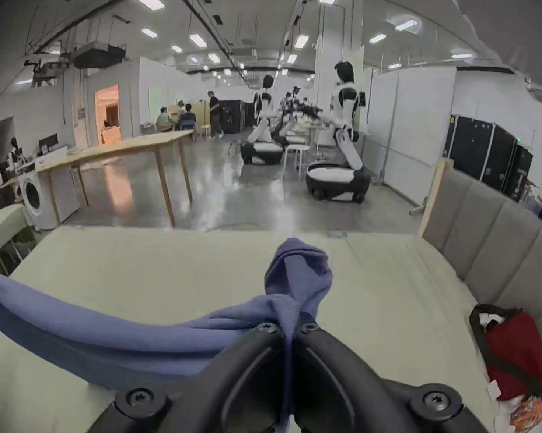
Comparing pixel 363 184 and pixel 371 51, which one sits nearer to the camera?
pixel 363 184

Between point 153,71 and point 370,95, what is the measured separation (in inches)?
256.60

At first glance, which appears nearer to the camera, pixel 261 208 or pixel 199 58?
pixel 261 208

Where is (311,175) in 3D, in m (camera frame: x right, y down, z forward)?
(0.432, -0.441, 2.185)

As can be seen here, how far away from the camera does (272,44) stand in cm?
584.1

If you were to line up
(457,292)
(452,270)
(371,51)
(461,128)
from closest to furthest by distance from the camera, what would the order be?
(457,292)
(452,270)
(461,128)
(371,51)

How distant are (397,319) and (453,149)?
410.2cm

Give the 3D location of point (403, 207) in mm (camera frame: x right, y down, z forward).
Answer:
(1559, -121, 2148)

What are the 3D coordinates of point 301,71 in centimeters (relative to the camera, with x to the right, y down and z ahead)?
(92.2, -503.5, 611.6)

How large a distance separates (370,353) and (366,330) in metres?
0.06

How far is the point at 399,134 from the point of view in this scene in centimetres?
231.9

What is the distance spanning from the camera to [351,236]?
2.630 ft

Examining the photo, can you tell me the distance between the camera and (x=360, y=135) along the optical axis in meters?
3.35

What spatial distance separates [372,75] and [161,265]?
404.2 cm

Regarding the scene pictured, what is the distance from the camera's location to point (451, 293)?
1.540 ft

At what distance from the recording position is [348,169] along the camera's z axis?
2.15 metres

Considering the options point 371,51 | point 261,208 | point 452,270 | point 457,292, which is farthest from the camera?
point 371,51

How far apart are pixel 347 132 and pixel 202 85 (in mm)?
6321

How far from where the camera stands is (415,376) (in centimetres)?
28.5

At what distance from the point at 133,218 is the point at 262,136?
251.5 centimetres

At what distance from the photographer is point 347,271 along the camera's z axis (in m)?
0.61

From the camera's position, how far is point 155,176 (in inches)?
128.96

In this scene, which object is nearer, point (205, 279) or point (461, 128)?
point (205, 279)
